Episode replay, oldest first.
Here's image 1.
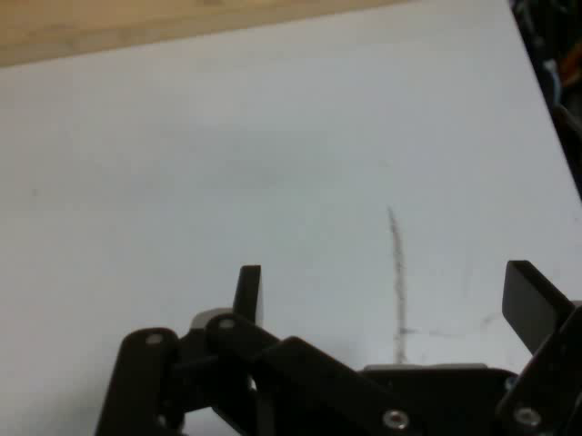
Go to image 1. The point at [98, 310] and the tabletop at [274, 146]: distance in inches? 5.2
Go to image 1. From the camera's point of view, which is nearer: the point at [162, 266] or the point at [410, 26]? point at [162, 266]
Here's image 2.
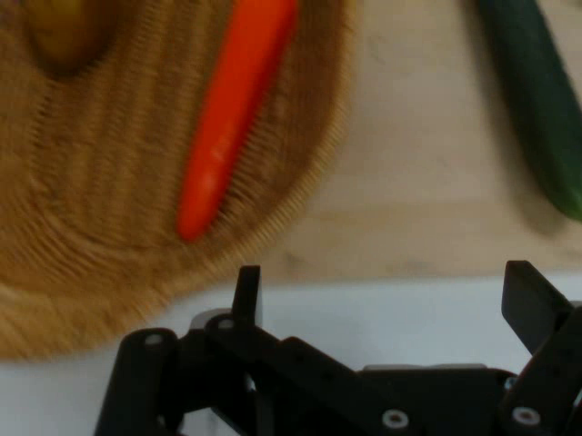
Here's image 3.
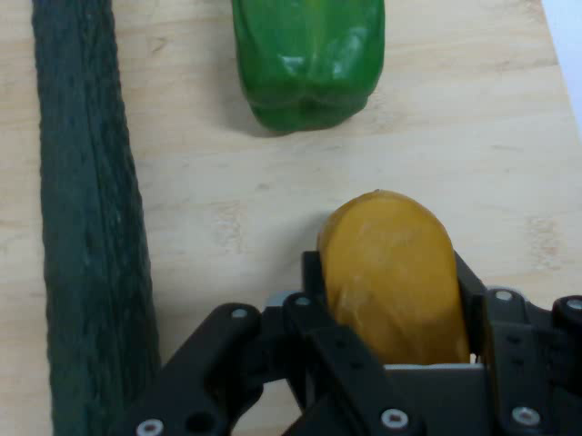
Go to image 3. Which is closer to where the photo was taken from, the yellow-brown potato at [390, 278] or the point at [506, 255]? yellow-brown potato at [390, 278]
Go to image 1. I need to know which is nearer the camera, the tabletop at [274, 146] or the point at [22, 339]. point at [22, 339]
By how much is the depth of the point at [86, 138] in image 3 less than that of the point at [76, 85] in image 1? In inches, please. 4.2
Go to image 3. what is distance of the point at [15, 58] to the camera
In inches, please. 10.5
